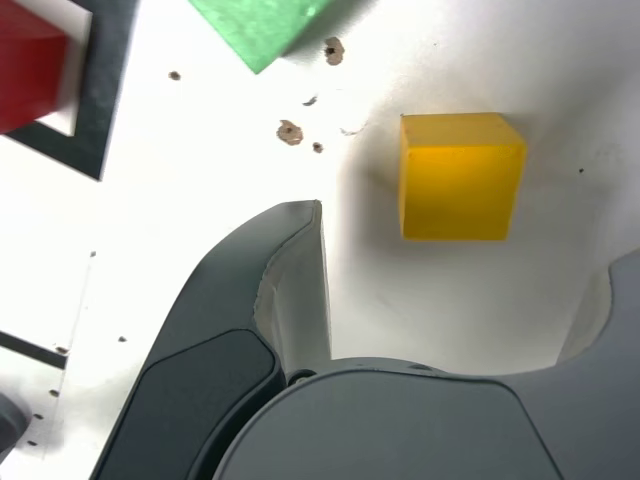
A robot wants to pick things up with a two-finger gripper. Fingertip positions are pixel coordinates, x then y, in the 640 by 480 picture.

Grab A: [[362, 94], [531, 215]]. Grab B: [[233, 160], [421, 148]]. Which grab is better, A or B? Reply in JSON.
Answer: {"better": "A", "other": "finger_hits_object"}

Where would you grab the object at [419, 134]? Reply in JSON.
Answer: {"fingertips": [[368, 101], [518, 217]]}

